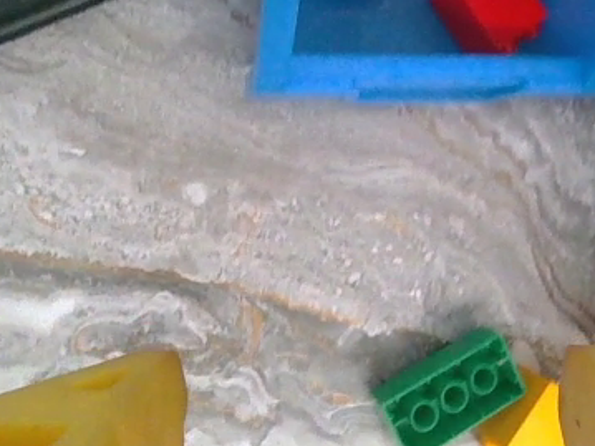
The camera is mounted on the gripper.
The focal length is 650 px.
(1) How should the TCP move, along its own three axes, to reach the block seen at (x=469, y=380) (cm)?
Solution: 4.6 to the right, 15.3 down, 15.0 forward
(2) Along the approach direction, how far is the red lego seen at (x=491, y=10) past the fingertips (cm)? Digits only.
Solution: 22.2
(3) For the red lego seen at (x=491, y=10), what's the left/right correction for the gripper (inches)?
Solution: 2.2 to the right
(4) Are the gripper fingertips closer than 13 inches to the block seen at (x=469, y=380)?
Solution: Yes
